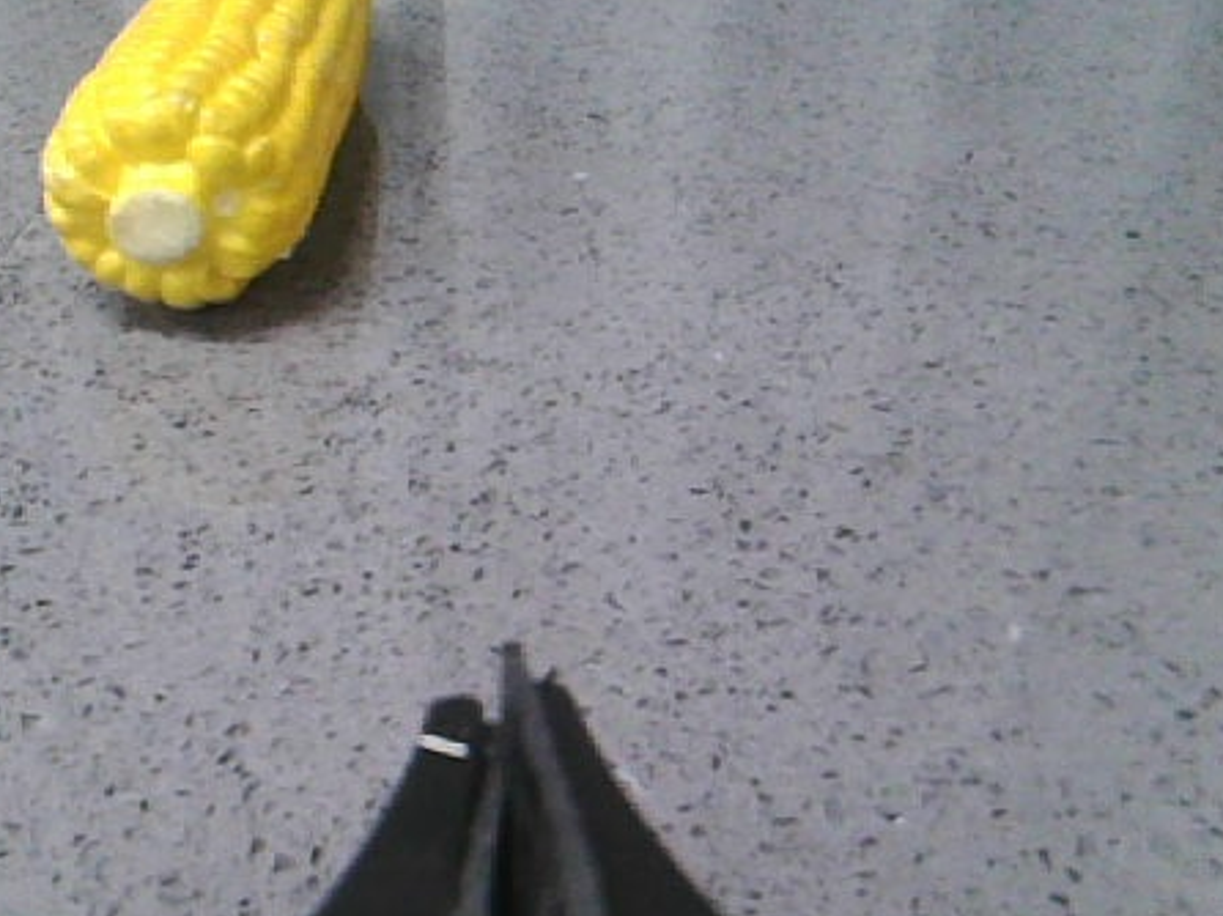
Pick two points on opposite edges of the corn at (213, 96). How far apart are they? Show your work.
Real size ≈ 4.7 cm
Edges: (110, 45), (331, 156)
Apparent size = √((331 - 110)² + (156 - 45)²) = 247 px
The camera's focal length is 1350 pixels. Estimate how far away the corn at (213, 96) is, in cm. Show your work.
Distance from the camera = focal length × real size / apparent size = 1350 × 4.7 / 247 = 25.7 cm
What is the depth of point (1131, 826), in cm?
16.3
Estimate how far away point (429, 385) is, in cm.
24.2
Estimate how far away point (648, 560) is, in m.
0.203
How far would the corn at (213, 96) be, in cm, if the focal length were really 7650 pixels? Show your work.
Distance from the camera = focal length × real size / apparent size = 7650 × 4.7 / 247 = 145.6 cm
